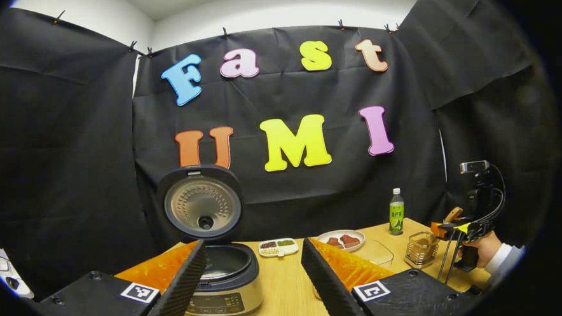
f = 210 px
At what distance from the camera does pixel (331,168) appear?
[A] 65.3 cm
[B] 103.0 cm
B
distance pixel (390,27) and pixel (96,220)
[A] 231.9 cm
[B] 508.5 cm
A
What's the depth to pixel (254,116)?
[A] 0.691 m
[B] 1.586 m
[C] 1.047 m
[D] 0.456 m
C
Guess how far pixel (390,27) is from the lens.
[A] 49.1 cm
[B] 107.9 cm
B
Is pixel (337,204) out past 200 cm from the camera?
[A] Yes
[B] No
B
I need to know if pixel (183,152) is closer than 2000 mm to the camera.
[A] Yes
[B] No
A
